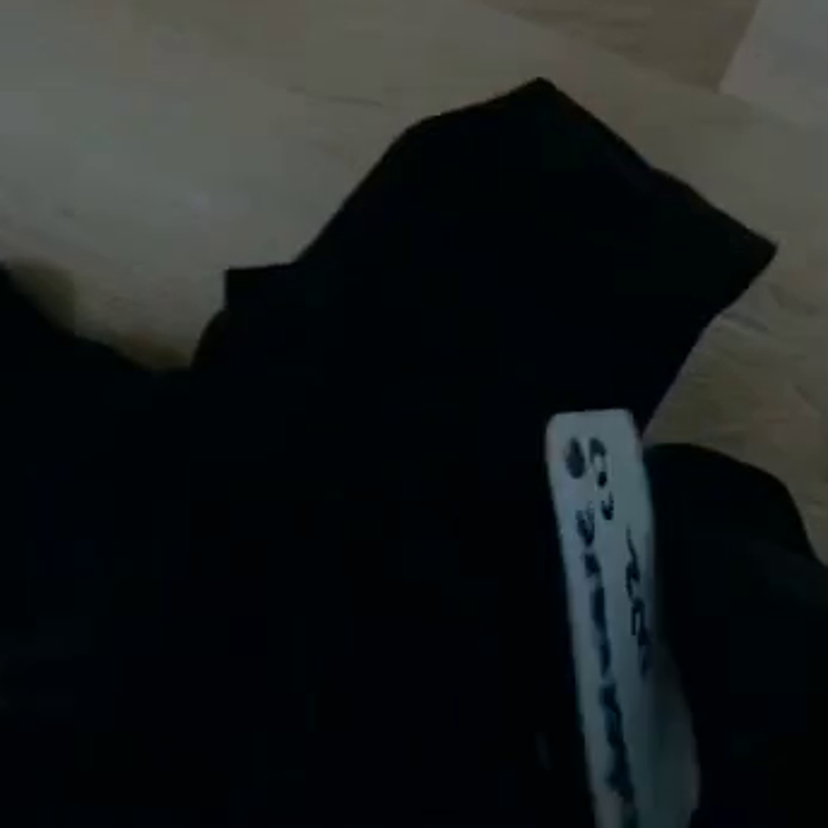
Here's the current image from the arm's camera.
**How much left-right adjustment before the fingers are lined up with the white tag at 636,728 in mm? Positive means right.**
19

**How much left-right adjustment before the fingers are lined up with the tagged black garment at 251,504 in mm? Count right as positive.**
-29

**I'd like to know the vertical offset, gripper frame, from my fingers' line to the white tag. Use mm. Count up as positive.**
-15

